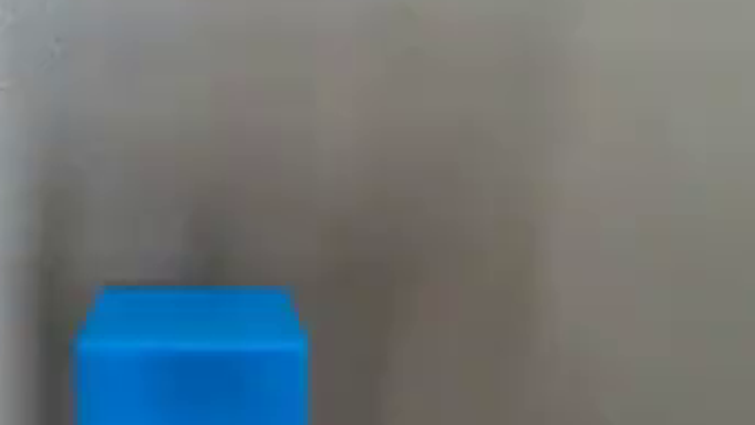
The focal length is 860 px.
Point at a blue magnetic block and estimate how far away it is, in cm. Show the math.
Pixel: (193, 375)
Edge pixels: (78, 418), (306, 418)
Apparent size = 306 - 78 = 228 px
True size ≈ 3.3 cm
Distance = focal length · true size / apparent size = 860 · 3.3 / 228 = 12.4 cm
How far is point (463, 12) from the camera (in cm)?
16.1
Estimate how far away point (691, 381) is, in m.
0.183
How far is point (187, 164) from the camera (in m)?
0.158
